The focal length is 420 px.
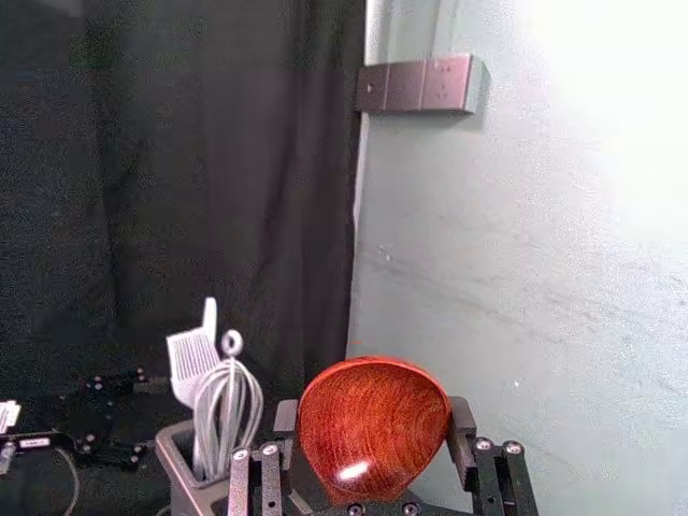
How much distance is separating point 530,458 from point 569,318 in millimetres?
259

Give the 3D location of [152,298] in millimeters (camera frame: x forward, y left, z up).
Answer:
(847, 384, -79)

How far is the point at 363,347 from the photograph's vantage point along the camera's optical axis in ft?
3.261

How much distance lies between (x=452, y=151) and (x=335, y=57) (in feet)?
1.010

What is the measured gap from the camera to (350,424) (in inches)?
6.29

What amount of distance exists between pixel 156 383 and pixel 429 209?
56.8 centimetres

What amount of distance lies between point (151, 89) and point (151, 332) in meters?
0.458

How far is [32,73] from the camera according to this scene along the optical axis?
0.633 metres

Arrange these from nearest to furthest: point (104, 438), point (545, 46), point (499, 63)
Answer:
point (104, 438) → point (545, 46) → point (499, 63)

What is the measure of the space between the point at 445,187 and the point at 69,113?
0.648 m

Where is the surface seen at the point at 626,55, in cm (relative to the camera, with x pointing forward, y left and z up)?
(55.9, -37.7, 27.2)

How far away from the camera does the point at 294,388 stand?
1.037m

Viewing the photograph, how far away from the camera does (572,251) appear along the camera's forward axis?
2.089 feet

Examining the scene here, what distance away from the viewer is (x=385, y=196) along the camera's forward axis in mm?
903

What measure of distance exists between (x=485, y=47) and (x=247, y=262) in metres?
0.610

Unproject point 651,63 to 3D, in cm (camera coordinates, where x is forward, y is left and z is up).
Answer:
(54.1, -39.7, 25.1)

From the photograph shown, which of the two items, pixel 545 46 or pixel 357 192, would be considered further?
pixel 357 192

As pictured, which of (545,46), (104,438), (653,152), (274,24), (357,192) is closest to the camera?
(104,438)

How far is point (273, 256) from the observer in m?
0.935

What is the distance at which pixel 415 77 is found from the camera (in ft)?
2.498

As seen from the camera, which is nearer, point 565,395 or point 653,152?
point 653,152

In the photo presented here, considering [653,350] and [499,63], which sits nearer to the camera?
[653,350]

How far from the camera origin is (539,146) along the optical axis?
2.156 feet
